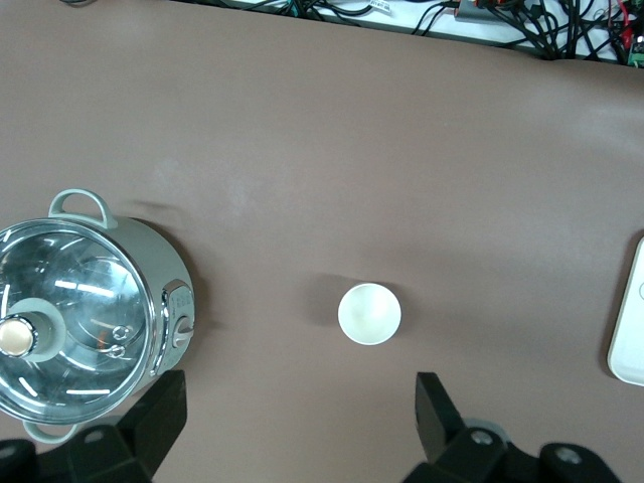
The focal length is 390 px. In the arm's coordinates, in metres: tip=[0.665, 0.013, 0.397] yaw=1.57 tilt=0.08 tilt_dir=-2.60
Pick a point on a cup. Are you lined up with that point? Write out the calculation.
Cup: pixel (369, 312)
Spot straight below the gripper: (330, 282)
Error right in the image ≈ 0.052 m
Error up in the image ≈ -0.030 m
Image right, in the arm's axes = (cos(yaw), sin(yaw)) = (cos(1.57), sin(1.57)) = (0.001, 1.000)
Image up, in the arm's axes = (-sin(yaw), cos(yaw)) = (-1.000, 0.001)
Move = error right × image right + error up × image up = 0.052 × (0.001, 1.000) + (-0.030) × (-1.000, 0.001) = (0.030, 0.052) m
New position = tip + move = (0.665, 0.013) + (0.030, 0.052) = (0.695, 0.065) m
Distance to move = √(0.030² + 0.052²) = 0.060 m
Lined up (within 0.02 m)? 0.060 ≥ 0.02, so no
